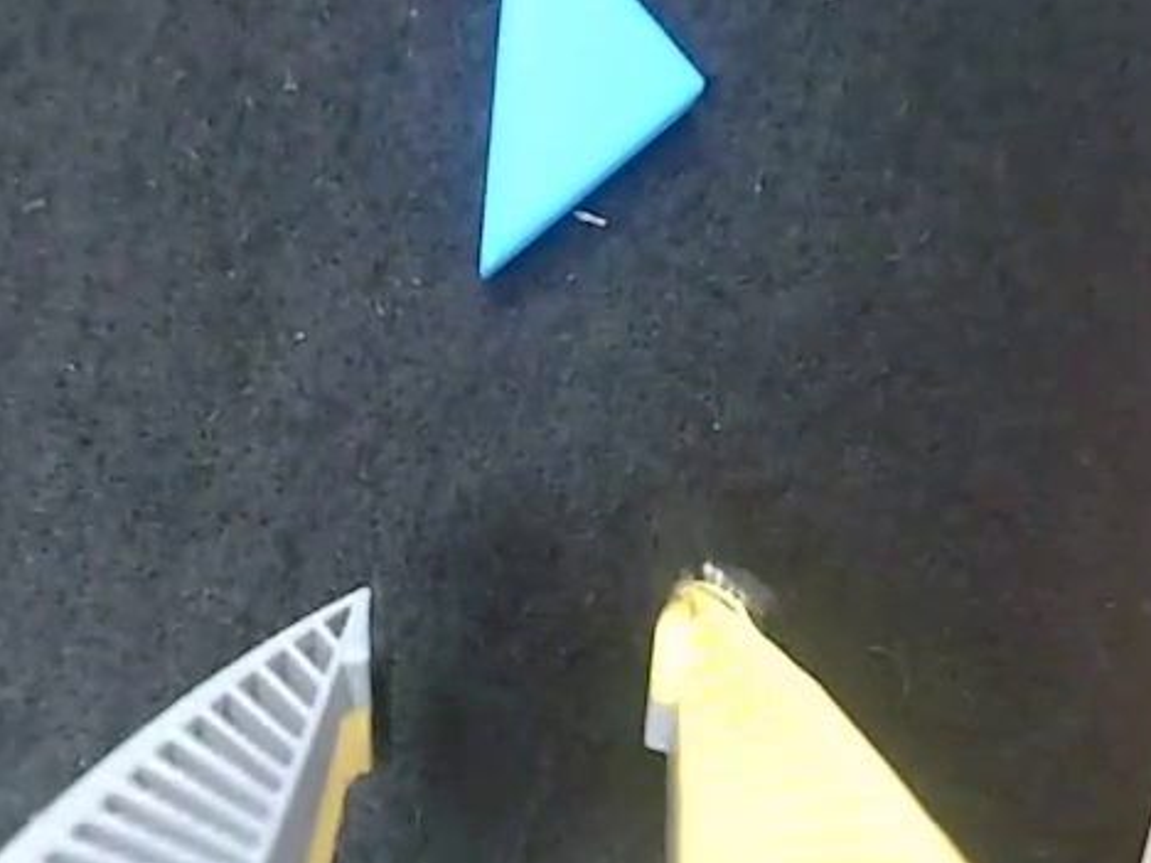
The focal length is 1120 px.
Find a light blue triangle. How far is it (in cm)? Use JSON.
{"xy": [571, 77], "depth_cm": 13.6}
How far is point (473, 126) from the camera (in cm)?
14.3
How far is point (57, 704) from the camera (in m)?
0.145
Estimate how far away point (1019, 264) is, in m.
0.141
